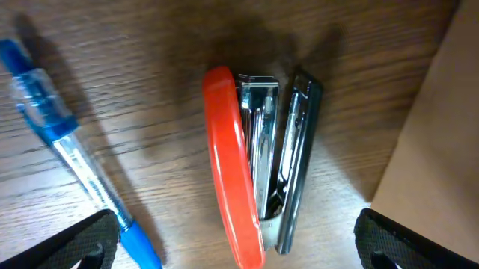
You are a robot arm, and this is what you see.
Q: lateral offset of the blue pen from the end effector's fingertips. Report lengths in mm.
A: From here, 67mm left.
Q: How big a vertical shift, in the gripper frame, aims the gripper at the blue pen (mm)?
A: Jog 38mm up.
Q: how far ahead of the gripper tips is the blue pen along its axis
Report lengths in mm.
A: Close to 9mm.
